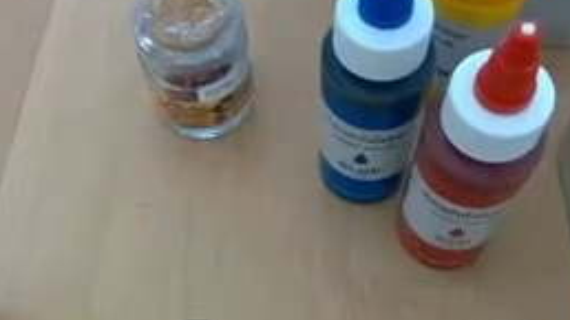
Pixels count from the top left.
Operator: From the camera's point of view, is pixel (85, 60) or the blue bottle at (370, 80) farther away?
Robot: Pixel (85, 60), by depth.
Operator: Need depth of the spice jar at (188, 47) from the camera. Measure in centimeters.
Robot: Around 24.6 centimeters.
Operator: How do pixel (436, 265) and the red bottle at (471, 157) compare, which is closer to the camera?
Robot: The red bottle at (471, 157).
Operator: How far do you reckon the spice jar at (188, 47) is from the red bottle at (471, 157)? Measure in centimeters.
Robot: Somewhere around 10.4 centimeters.
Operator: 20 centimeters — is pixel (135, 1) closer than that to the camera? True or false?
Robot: false
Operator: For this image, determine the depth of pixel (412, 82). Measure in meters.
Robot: That's 0.209 meters.
